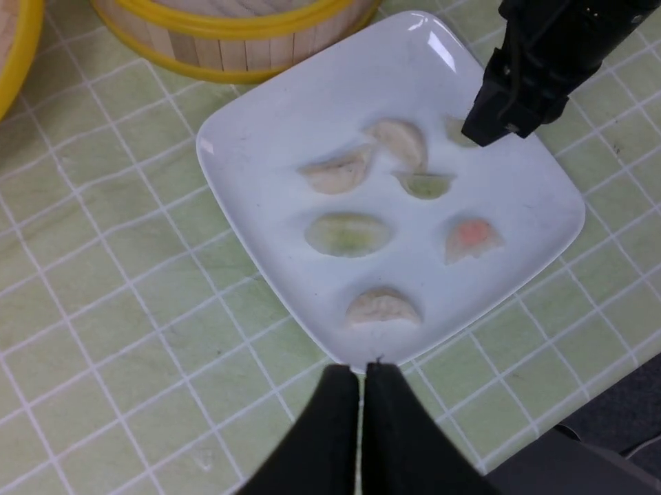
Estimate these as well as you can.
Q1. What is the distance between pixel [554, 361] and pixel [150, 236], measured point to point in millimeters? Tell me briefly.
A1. That's roughly 310 millimeters.

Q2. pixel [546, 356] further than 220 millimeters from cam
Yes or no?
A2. Yes.

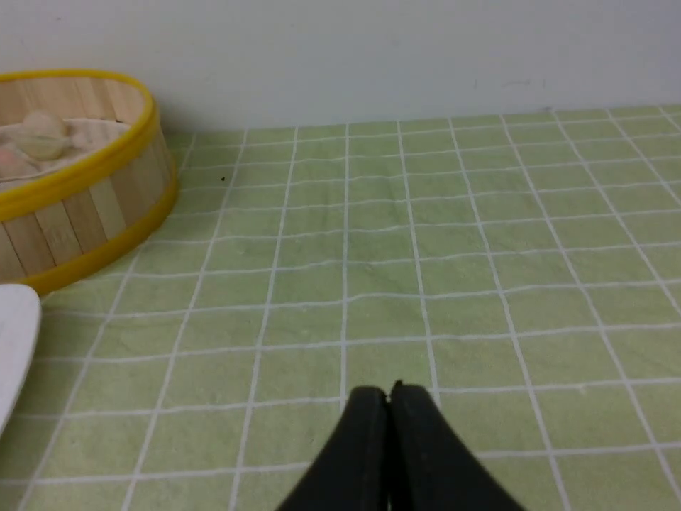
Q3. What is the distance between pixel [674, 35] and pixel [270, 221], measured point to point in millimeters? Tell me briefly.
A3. That's roughly 386 millimeters.

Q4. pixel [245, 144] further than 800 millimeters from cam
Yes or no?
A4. No.

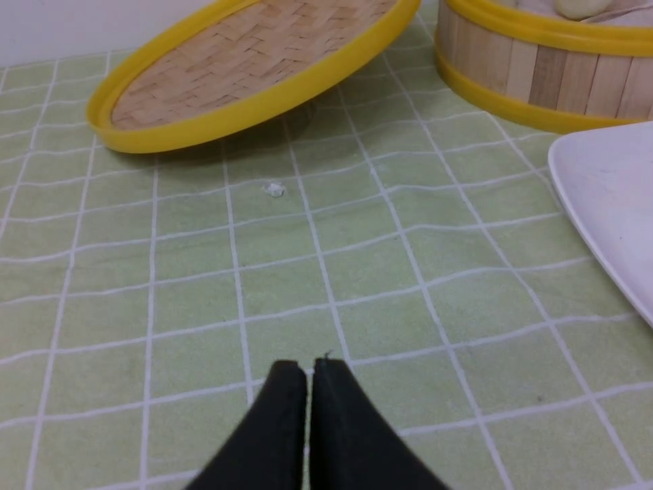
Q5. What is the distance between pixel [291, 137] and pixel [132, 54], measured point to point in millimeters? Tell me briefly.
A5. That's roughly 230 millimeters.

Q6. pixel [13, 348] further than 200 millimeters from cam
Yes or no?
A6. Yes.

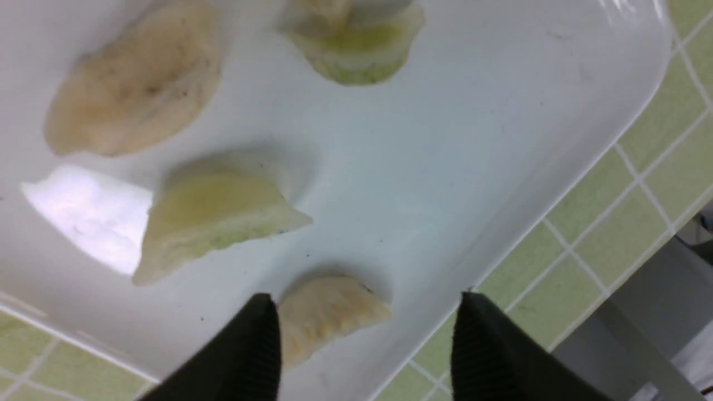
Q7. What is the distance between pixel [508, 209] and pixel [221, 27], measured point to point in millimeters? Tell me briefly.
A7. That's roughly 138 millimeters.

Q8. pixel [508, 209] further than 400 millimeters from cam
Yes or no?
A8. No.

